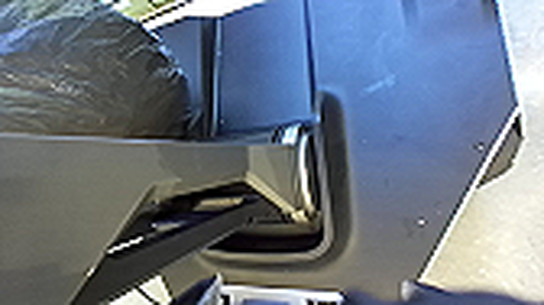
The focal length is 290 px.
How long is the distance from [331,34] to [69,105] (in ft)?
1.079

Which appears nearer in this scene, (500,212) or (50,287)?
(50,287)

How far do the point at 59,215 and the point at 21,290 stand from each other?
2.9 centimetres

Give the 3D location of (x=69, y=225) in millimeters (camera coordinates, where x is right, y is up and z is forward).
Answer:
(-70, -25, 102)

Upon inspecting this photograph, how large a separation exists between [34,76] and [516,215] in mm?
752

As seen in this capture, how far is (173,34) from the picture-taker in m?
0.526

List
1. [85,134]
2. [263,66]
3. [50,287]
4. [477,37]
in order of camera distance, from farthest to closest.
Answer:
1. [263,66]
2. [477,37]
3. [85,134]
4. [50,287]

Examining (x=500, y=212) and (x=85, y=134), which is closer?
(x=85, y=134)

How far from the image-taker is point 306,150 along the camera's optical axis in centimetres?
33.1

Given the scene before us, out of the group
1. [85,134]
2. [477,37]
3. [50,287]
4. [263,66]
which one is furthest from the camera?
[263,66]

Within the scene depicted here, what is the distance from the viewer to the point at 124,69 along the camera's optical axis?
1.017 ft

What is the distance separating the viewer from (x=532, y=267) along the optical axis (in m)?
0.536

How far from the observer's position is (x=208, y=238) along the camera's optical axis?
0.198m

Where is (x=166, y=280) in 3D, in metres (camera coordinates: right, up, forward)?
(-0.162, -0.199, 0.457)

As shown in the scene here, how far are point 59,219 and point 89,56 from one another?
0.245m

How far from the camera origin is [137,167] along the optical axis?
0.435ft

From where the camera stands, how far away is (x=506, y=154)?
1.127 feet

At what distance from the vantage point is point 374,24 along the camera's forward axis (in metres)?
0.391

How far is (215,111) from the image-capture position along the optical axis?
50.6cm

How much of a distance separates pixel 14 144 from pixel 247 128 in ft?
1.249

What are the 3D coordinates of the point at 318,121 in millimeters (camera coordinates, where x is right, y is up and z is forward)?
(62, 40, 380)

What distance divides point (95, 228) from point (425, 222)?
34.3cm

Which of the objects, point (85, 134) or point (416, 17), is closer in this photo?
point (85, 134)
